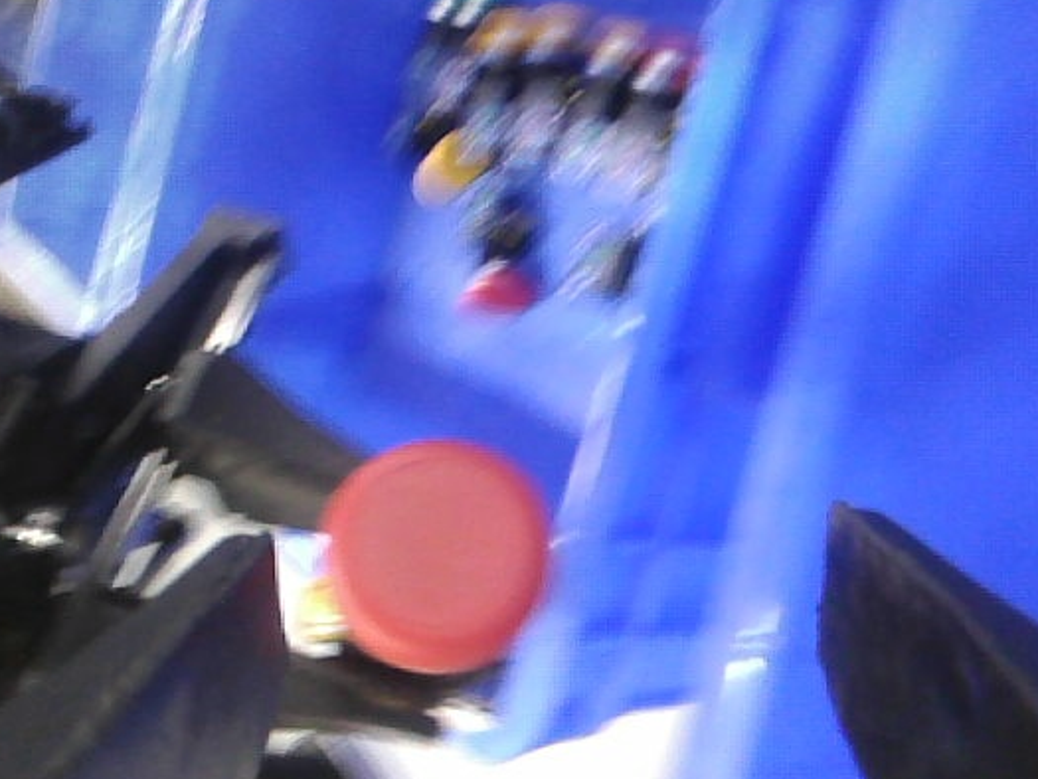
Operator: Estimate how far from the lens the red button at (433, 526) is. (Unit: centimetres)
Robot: I'd say 14.6 centimetres.
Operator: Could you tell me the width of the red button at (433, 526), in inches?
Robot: It measures about 1.3 inches.
